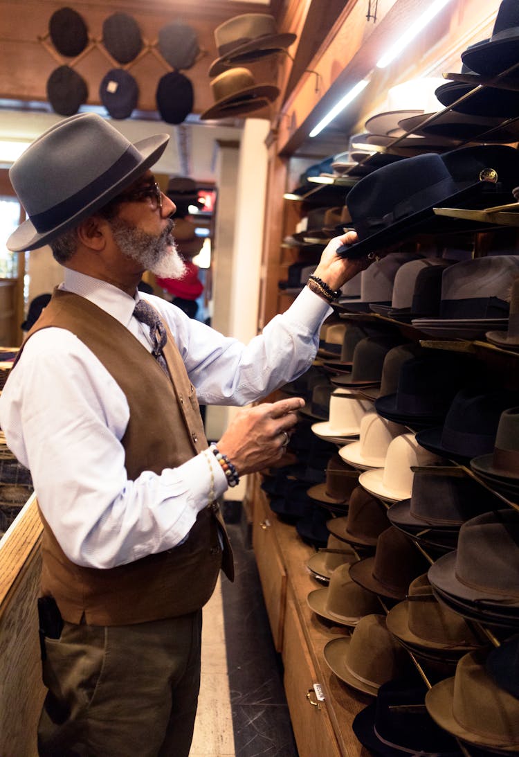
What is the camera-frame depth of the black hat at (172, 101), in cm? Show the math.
Opposite edges: (174, 70), (174, 125)
Physical span across the line of sight ≈ 34.7 cm
Apparent span = 125 - 70 = 55 px
Focal length ≈ 740 px
Depth = focal length × physical span / apparent span = 740 × 34.7 / 55 = 466.9 cm
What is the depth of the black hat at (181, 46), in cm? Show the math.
Opposite edges: (178, 22), (178, 71)
Physical span across the line of sight ≈ 30.5 cm
Apparent span = 71 - 22 = 49 px
Depth = focal length × physical span / apparent span = 740 × 30.5 / 49 = 460.6 cm
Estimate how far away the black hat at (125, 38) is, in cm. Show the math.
Opposite edges: (122, 12), (122, 65)
Physical span across the line of sight ≈ 33.0 cm
Apparent span = 65 - 12 = 53 px
Depth = focal length × physical span / apparent span = 740 × 33.0 / 53 = 460.8 cm
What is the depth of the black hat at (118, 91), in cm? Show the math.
Opposite edges: (118, 68), (118, 120)
Physical span across the line of sight ≈ 33.0 cm
Apparent span = 120 - 68 = 52 px
Depth = focal length × physical span / apparent span = 740 × 33.0 / 52 = 469.6 cm
